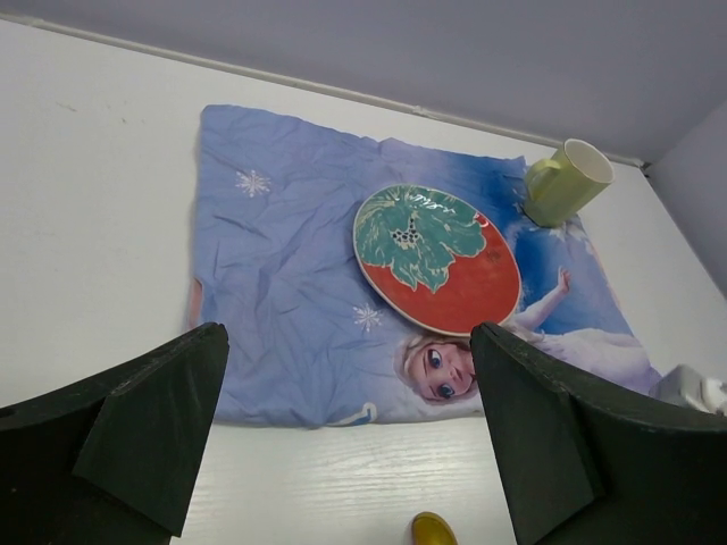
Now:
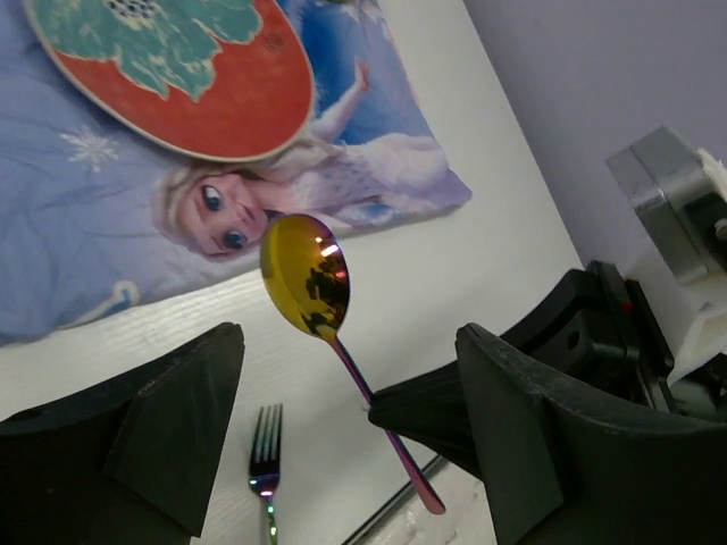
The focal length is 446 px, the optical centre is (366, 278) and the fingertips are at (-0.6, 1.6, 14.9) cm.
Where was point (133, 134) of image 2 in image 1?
[392, 310]
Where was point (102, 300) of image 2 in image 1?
[355, 412]
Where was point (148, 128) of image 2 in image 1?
[401, 307]
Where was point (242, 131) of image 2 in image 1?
[462, 315]
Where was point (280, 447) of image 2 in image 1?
out of view
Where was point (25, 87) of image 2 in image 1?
[342, 280]
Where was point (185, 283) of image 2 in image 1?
[407, 415]
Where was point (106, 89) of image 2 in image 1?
[382, 282]
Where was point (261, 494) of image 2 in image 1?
out of view
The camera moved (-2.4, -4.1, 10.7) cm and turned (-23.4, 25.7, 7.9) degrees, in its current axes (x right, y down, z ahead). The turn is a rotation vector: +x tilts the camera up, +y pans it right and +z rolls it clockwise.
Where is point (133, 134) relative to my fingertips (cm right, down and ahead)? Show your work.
Match in image 1: (392, 310)
Lens distortion: small, but there's too little parallax to triangulate reliably
Estimated depth ≈ 29.9 cm
Right of the camera ≈ -15.8 cm
Down from the camera ≈ -9.8 cm
From the fingertips = (right, down, depth) − fingertips = (-15.8, -9.8, 29.9) − (-0.6, 1.6, 14.9) = (-15.2, -11.4, 15.0) cm
Would the fingertips close on that exact spot? no
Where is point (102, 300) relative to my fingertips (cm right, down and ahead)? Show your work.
Match in image 1: (355, 412)
Lens distortion: small
With the camera's turn undone = (355, 412) rotated by (23.4, -25.7, -7.9) degrees = (148, 243)
Disparity in y = 243 − 300 = -57 px
Pixels from centre = 243 − 278 = -35 px
Depth = (focal length × move down − pixels from centre × move ahead) ÷ disparity = (446 × (-4.1) − (-35) × 10.7) ÷ (-57) = (-1828.6 − (-374.5)) ÷ (-57) = -1454.1 ÷ (-57) = 25.5 cm
Right of the camera ≈ -15.2 cm
Down from the camera ≈ 1.2 cm
From the fingertips = (right, down, depth) − fingertips = (-15.2, 1.2, 25.5) − (-0.6, 1.6, 14.9) = (-14.6, -0.4, 10.6) cm
Would the fingertips close on that exact spot? no
